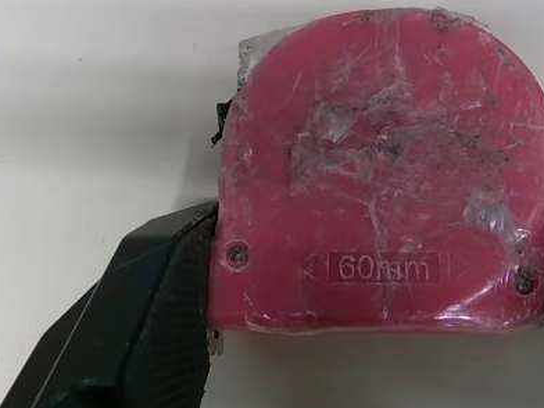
Tell me the distance between the surface at [261, 276] and the surface at [133, 332]. -> Measured in 3D, the distance from the surface at [261, 276] to the surface at [133, 332] is 2.4 cm.
Next: depth of the surface at [0, 60] minus depth of the surface at [261, 276]. -> The additional distance from the camera to the surface at [0, 60], beyond the surface at [261, 276], is 4.6 cm.
Hey, which is nearer the camera, the surface at [210, 53] or the surface at [133, 332]? -> Of the surface at [210, 53] and the surface at [133, 332], the camera is closer to the surface at [133, 332].
what's the real distance the surface at [158, 100] to the surface at [448, 203] -> The Euclidean distance from the surface at [158, 100] to the surface at [448, 203] measures 6.7 cm.
Could you tell me how far apart the surface at [210, 53] and the surface at [72, 68] really are? -> Going straight from the surface at [210, 53] to the surface at [72, 68] covers 3.2 cm.
Report the depth value at the surface at [158, 100]. -> In this image, the depth of the surface at [158, 100] is roughly 11.9 cm.
